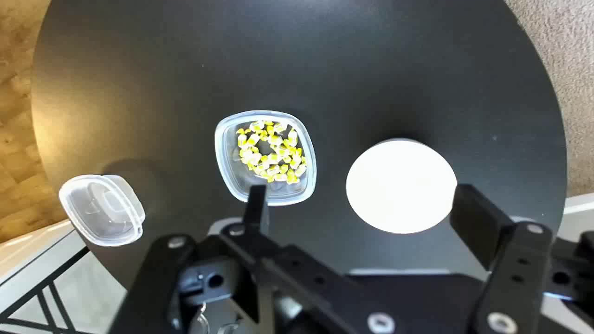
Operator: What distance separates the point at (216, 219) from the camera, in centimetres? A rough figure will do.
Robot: 74 centimetres or so.
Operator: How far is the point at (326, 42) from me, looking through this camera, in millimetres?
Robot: Approximately 518 millimetres.
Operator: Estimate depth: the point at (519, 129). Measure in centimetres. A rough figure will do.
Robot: Looks like 51 centimetres.
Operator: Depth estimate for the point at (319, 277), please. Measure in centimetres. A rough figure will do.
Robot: Somewhere near 9 centimetres.
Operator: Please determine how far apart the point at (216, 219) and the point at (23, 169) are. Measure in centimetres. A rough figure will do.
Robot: About 168 centimetres.
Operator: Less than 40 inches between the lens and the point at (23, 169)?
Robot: no
